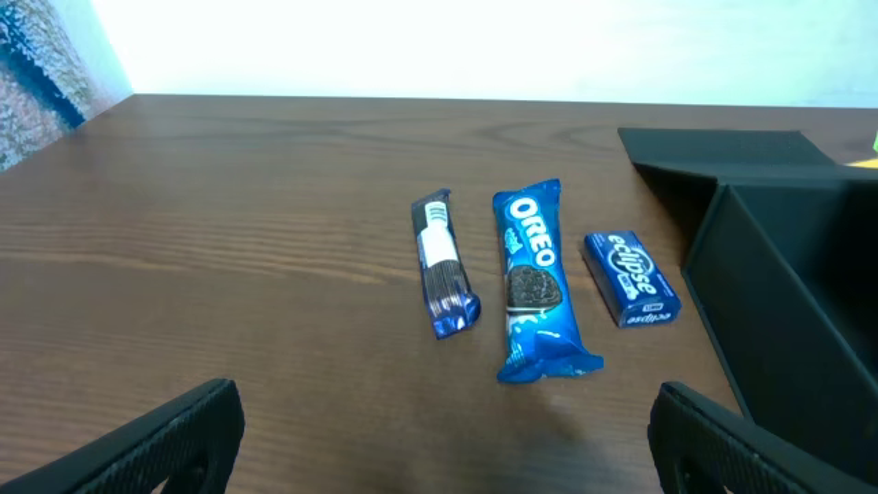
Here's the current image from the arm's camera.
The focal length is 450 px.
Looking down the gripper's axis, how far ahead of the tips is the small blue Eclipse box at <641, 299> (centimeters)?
around 17.1cm
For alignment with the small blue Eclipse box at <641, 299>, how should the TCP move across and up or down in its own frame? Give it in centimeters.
12.8cm right and 8.4cm down
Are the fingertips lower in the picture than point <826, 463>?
no
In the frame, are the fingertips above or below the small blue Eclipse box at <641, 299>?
below
